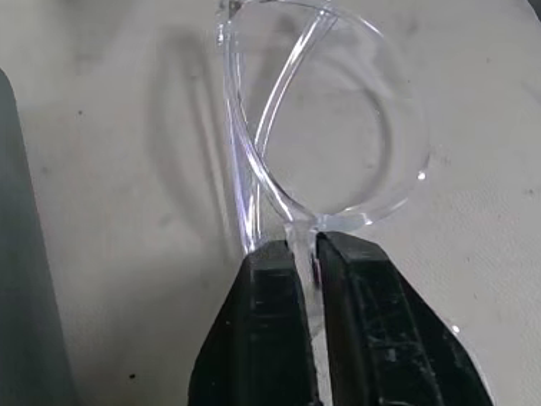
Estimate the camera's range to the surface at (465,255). I'd say 12.9 centimetres.
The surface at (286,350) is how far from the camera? Its depth is about 6.8 centimetres.
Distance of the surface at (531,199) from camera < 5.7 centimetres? No.
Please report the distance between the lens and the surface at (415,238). Its depth is about 12.9 centimetres.
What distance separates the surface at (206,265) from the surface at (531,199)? About 7.6 centimetres.
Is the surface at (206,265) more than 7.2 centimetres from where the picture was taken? Yes.
